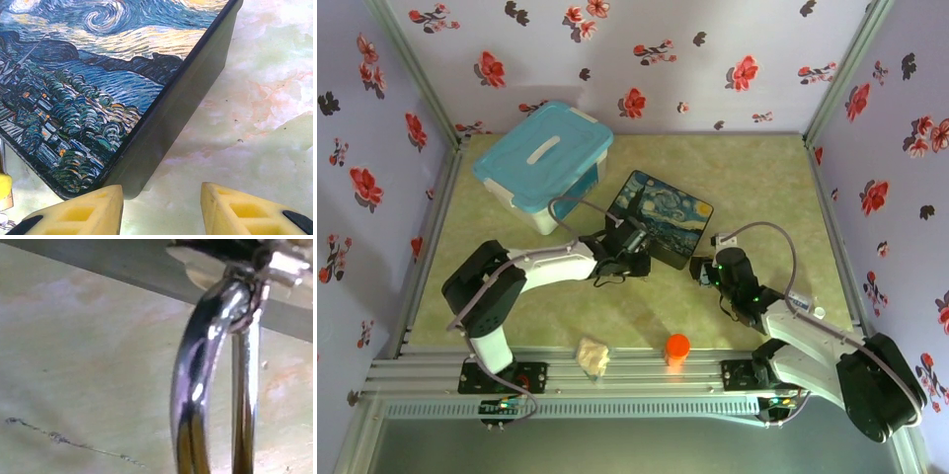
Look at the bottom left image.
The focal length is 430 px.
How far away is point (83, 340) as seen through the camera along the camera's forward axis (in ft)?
0.393

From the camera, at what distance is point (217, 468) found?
0.130 meters

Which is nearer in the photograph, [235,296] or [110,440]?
[235,296]

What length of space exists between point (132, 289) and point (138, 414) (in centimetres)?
3.5

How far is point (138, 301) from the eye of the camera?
0.123m

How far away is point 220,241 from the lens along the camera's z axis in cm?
6.0

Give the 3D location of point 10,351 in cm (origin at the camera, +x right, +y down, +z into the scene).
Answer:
(-3.7, -0.1, 11.6)

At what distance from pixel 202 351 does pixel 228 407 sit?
3.02 inches

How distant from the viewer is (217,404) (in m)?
0.129

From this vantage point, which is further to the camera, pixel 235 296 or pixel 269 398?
pixel 269 398

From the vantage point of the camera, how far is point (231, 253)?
0.060m

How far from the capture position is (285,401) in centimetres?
13.5

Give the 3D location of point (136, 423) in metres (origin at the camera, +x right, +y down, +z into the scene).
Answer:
(-0.005, 0.019, 0.124)

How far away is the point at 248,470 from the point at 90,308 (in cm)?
6.3

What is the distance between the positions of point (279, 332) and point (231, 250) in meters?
0.076

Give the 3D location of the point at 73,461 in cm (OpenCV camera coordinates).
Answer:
(-2.2, 2.8, 12.1)

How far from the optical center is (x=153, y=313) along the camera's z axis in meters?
0.124

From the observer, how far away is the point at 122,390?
12.3 centimetres

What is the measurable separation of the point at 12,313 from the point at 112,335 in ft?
0.084
